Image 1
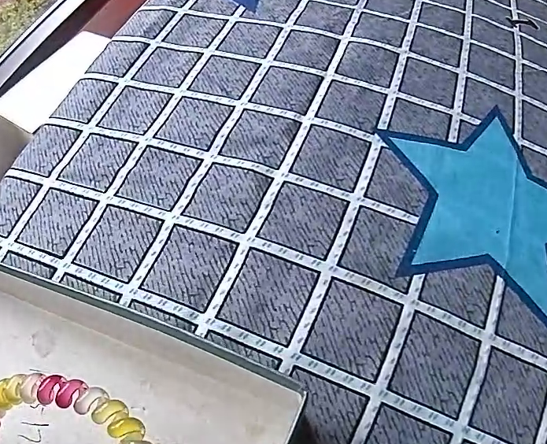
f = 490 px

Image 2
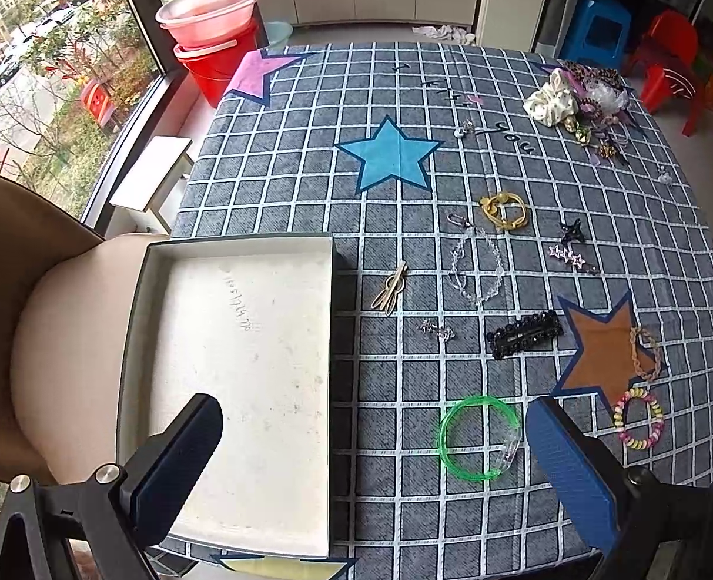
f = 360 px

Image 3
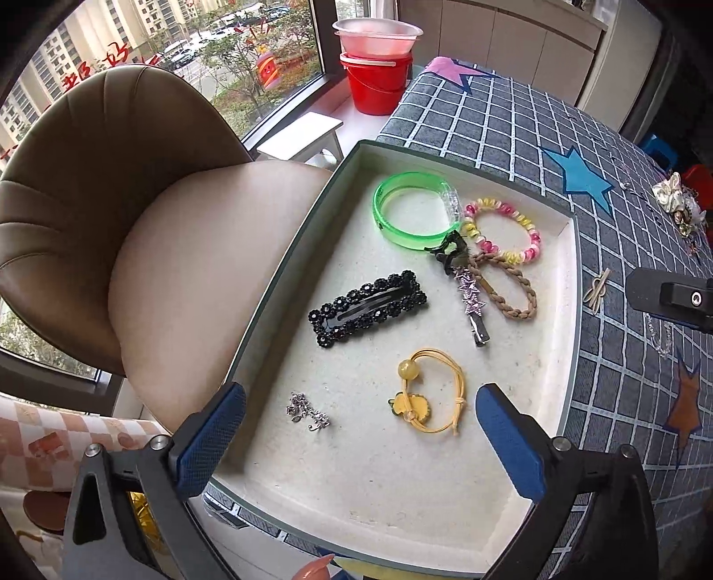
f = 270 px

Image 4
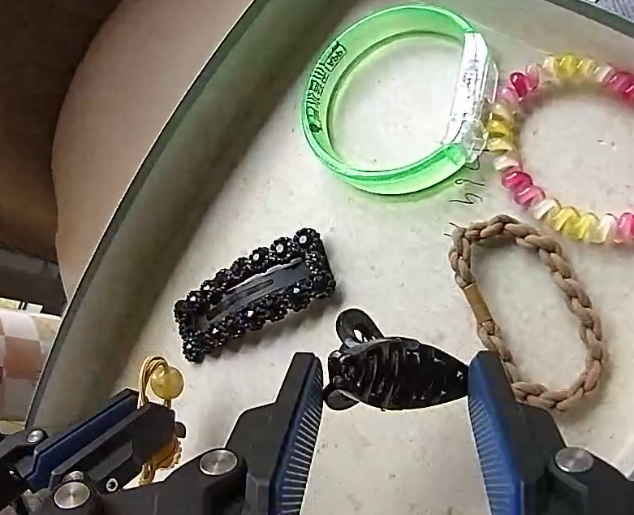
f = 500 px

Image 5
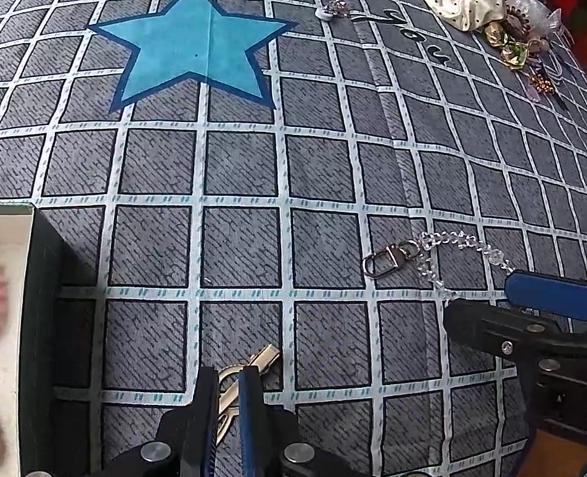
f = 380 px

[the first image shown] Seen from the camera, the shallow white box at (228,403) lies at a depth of 17.8 cm.
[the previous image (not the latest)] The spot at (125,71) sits 52.4 cm from the camera.
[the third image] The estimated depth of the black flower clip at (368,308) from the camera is 18.6 cm.
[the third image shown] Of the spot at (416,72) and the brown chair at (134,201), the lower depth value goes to the brown chair at (134,201).
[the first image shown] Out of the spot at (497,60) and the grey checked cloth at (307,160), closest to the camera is the grey checked cloth at (307,160).
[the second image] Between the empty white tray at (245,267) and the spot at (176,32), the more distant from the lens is the spot at (176,32).
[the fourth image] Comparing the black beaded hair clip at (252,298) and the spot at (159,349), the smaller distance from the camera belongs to the black beaded hair clip at (252,298).
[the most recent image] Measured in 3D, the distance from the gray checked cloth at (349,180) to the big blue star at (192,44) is 12.4 cm.
